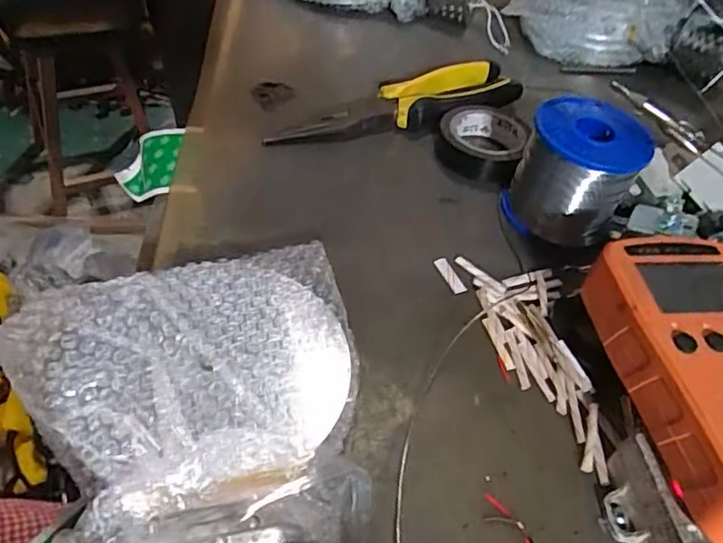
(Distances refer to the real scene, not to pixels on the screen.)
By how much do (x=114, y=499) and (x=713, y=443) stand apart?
8.06 inches

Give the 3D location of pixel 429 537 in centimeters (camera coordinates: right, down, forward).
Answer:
(2.7, 10.6, 23.4)

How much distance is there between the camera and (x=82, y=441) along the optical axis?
209mm

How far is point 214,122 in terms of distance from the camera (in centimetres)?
39.2

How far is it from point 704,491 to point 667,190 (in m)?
0.208

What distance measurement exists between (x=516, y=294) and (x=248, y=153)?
0.186 metres

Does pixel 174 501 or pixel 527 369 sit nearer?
pixel 174 501

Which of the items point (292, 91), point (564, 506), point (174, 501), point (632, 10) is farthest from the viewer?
point (632, 10)

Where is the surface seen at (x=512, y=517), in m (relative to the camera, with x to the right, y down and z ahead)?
(0.063, 0.102, 0.244)

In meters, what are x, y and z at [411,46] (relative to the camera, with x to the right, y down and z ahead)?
(0.042, -0.190, 0.496)

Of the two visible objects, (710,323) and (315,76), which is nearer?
(710,323)

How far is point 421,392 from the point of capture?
0.278 meters

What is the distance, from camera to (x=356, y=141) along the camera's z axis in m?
0.400

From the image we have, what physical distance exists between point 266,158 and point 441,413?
0.199m

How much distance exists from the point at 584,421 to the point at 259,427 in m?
0.152

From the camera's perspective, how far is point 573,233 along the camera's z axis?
0.353 m

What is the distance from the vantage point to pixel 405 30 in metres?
0.517

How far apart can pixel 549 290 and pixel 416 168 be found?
123 mm

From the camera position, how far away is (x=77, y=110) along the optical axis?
156.0 cm

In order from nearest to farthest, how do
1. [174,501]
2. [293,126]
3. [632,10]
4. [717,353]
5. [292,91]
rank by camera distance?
1. [174,501]
2. [717,353]
3. [293,126]
4. [292,91]
5. [632,10]

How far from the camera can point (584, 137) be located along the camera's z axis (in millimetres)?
326

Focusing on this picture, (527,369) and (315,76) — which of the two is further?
(315,76)

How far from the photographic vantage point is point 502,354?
29.7 cm
